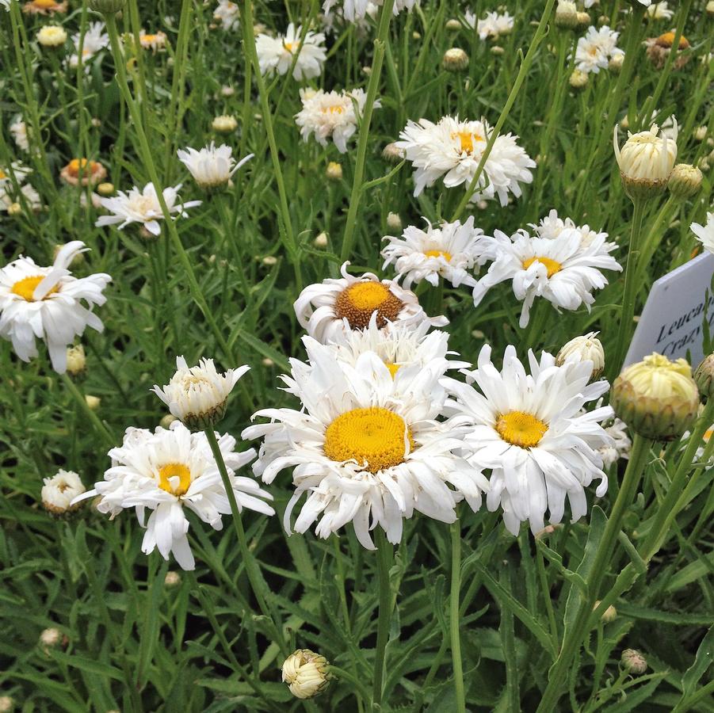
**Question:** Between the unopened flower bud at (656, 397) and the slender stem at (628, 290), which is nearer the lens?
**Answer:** Between the slender stem at (628, 290) and the unopened flower bud at (656, 397), the one closer to the camera is the unopened flower bud.

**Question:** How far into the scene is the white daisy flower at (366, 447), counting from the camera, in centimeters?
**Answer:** Relative to the camera, the white daisy flower at (366, 447) sits at a depth of 36 cm.

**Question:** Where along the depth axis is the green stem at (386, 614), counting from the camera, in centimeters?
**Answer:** Along the camera's viewing axis, the green stem at (386, 614) is 39 cm out.

